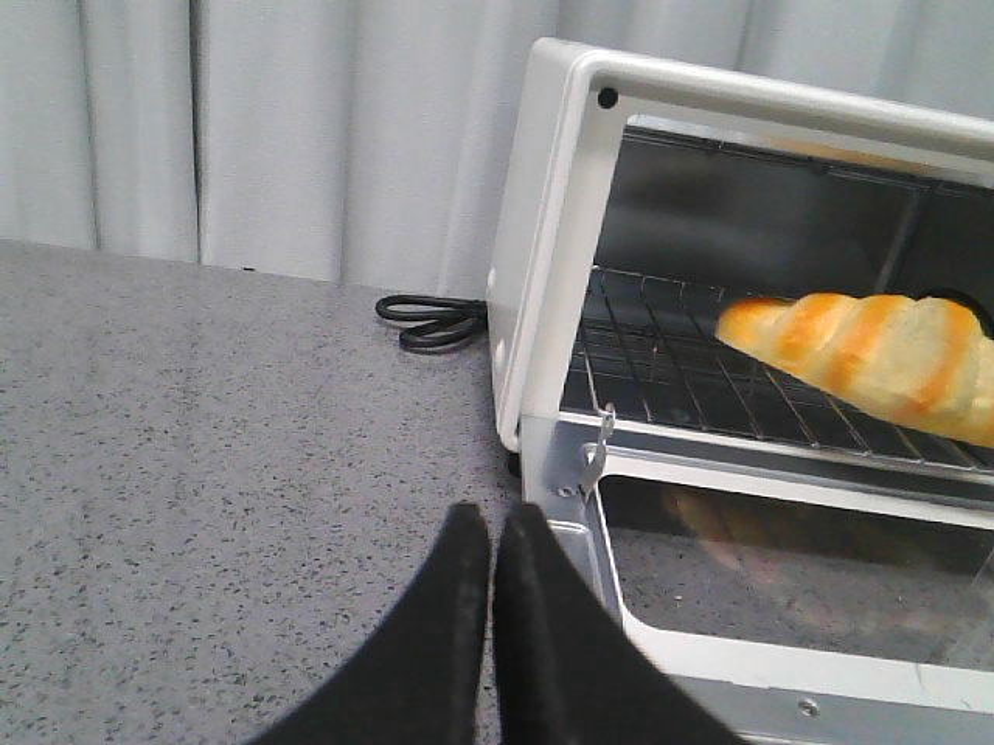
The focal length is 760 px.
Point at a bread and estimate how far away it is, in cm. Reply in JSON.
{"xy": [909, 360], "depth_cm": 32.5}
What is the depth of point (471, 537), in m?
0.097
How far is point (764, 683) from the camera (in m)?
0.241
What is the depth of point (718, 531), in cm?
37.5
